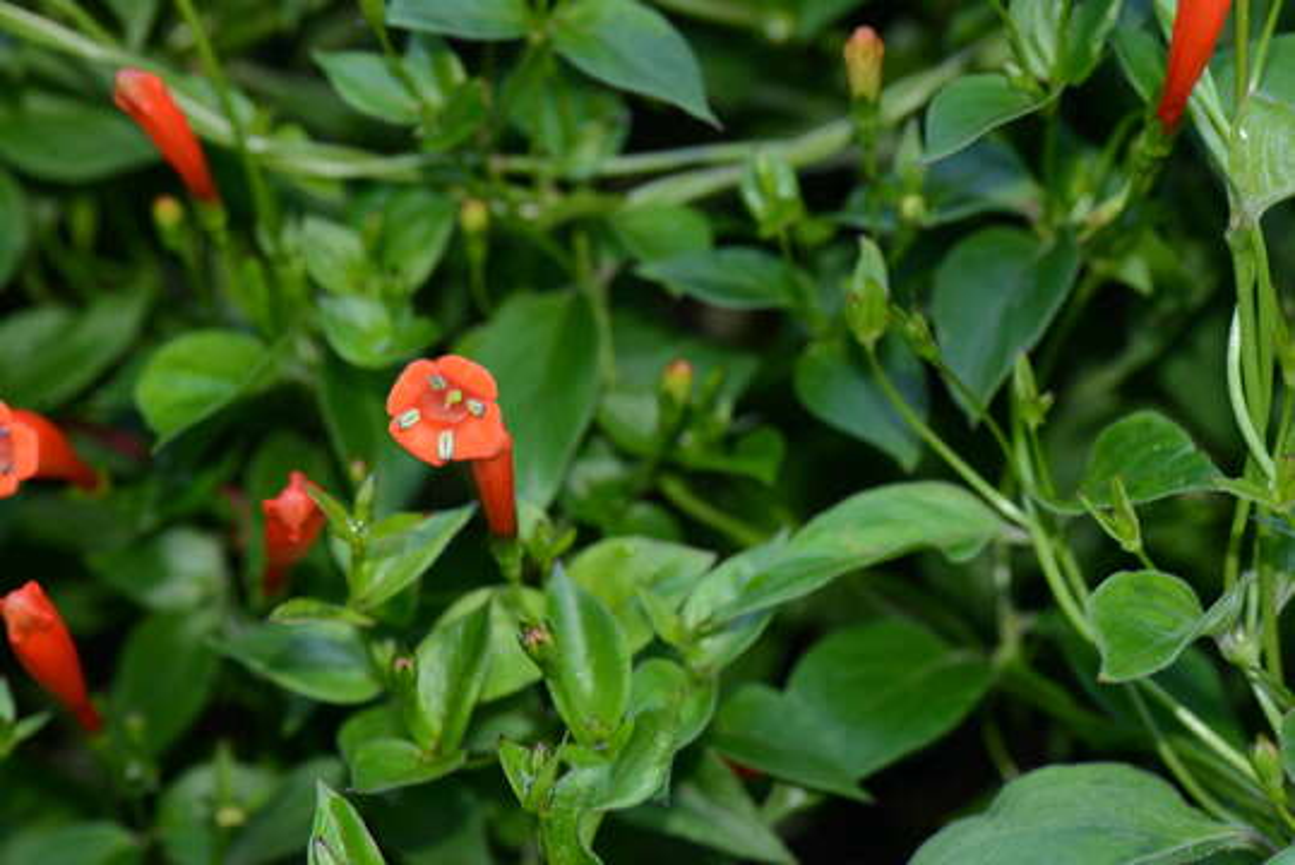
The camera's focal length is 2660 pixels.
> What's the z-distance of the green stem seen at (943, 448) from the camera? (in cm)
34.2
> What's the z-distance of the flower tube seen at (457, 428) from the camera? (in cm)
31.9
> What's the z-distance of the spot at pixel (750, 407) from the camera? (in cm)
42.9
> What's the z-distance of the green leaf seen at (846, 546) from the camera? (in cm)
34.0
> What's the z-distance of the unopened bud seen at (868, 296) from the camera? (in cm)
34.0
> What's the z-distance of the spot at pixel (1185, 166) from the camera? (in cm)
42.3
